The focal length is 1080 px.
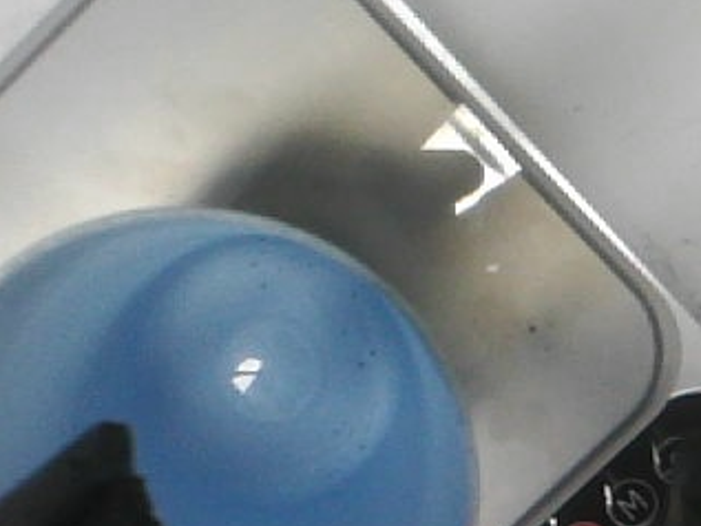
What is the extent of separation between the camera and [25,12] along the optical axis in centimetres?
25.7

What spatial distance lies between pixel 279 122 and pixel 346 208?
2.2 centimetres

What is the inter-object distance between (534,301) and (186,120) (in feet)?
0.26

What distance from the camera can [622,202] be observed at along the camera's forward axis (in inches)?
9.92

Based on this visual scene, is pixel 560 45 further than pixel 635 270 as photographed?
Yes

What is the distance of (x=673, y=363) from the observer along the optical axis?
0.721 ft

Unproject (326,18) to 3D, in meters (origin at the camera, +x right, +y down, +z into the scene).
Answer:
(-0.005, -0.049, 0.218)

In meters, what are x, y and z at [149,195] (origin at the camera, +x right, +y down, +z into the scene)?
(-0.041, -0.014, 0.223)

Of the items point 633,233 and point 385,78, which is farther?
point 633,233

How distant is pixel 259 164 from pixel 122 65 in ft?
0.11

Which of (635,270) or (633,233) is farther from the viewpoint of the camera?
(633,233)

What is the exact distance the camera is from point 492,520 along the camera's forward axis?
0.23 m

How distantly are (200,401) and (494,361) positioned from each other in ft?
0.20

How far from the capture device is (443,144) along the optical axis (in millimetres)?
219

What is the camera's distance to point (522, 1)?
0.819 ft

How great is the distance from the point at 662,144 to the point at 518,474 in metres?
0.09

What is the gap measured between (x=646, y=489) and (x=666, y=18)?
0.11 metres

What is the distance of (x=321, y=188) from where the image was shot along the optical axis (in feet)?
0.72

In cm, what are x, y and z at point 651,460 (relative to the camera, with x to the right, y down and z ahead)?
(6.7, 4.4, 23.7)

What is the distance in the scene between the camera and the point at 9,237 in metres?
0.23

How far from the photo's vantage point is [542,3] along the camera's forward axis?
24.9 centimetres
